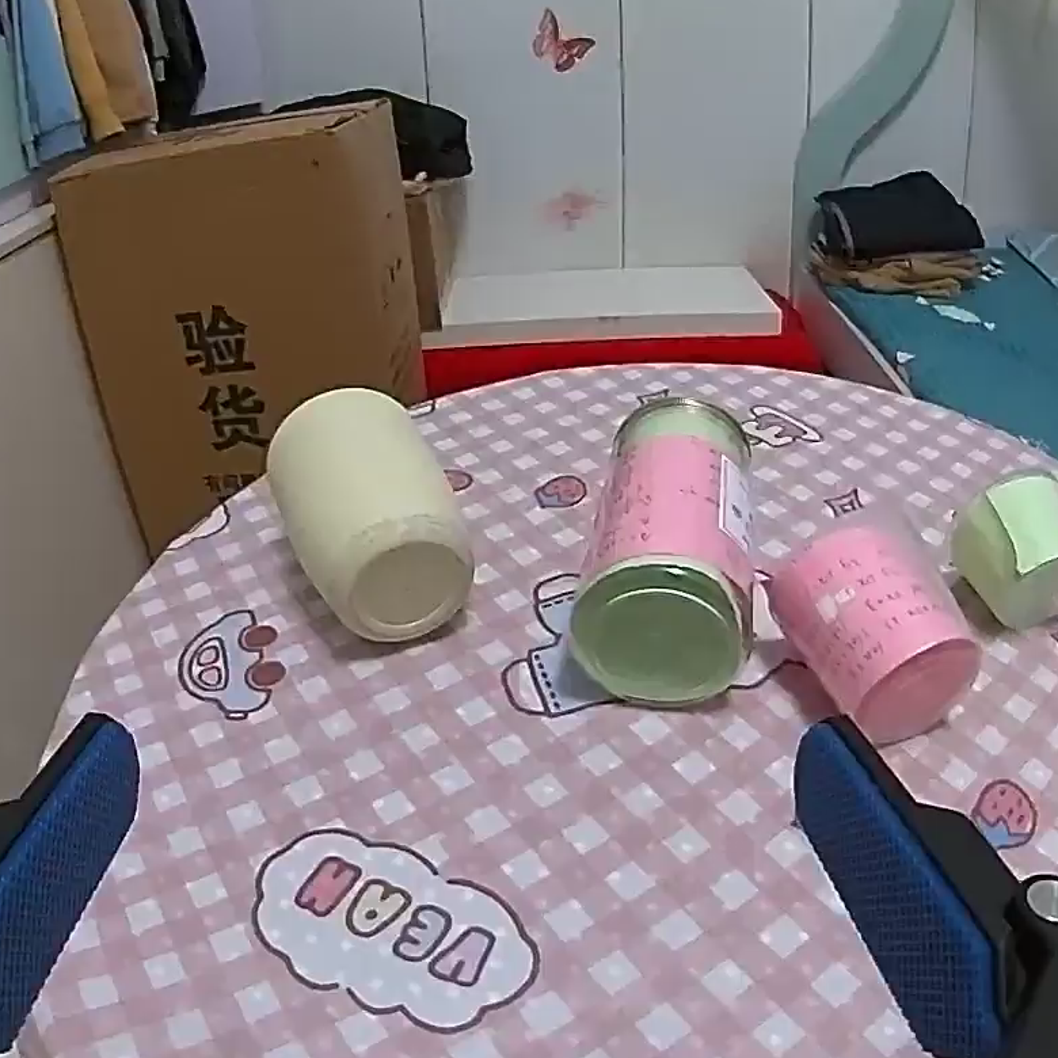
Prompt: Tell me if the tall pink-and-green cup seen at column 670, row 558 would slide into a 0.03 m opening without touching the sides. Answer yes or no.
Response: no

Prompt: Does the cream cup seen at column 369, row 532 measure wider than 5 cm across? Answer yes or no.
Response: yes

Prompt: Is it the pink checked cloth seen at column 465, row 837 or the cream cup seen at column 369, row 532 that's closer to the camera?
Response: the pink checked cloth

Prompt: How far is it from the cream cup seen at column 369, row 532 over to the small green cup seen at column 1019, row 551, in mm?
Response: 267 mm

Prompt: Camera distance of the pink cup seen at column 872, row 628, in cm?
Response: 26.1 cm

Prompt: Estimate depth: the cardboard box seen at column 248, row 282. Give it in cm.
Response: 105.6 cm

